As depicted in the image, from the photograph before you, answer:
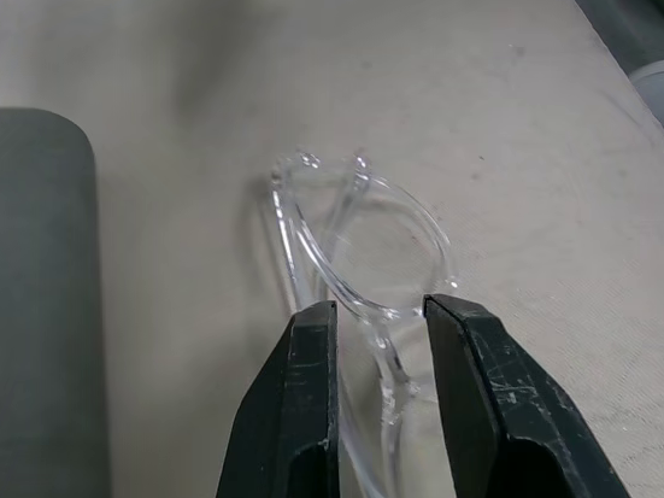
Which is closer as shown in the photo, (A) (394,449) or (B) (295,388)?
(B) (295,388)

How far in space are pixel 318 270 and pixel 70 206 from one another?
64mm

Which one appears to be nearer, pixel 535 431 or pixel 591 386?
pixel 535 431

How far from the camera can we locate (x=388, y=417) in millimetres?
112

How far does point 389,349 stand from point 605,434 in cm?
5.5

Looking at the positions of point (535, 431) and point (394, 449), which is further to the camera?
point (394, 449)

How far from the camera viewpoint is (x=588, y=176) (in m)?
0.143

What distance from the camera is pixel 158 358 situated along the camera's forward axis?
4.66 inches

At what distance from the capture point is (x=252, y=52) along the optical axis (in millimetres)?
166

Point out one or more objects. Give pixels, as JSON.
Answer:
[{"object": "glasses", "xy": [363, 229]}]

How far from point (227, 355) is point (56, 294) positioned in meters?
0.041

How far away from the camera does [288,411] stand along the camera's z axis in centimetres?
6.6

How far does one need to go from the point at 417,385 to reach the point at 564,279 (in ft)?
0.167

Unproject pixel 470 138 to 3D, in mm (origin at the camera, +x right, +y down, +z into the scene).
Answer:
(44, -35, 150)

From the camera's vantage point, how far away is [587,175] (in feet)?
0.469

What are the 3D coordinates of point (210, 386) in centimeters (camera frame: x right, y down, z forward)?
(-3.0, 3.4, 11.5)

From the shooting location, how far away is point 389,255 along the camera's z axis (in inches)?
5.21

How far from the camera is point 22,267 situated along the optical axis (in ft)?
0.327
